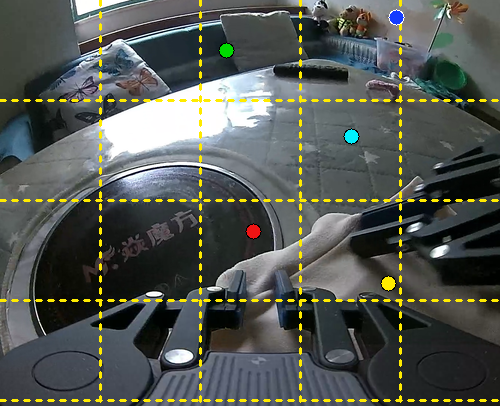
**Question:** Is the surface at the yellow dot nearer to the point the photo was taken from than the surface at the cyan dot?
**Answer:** yes

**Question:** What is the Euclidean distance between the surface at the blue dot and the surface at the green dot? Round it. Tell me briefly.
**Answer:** About 135cm apart.

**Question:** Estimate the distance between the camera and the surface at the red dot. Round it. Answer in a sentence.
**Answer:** The depth is 23cm.

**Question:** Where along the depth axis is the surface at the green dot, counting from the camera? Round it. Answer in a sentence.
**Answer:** The depth is 178cm.

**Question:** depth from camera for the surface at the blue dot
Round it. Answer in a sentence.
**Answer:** It's 154cm away.

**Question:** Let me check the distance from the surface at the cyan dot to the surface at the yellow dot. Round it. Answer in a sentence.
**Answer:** It's about 23cm.

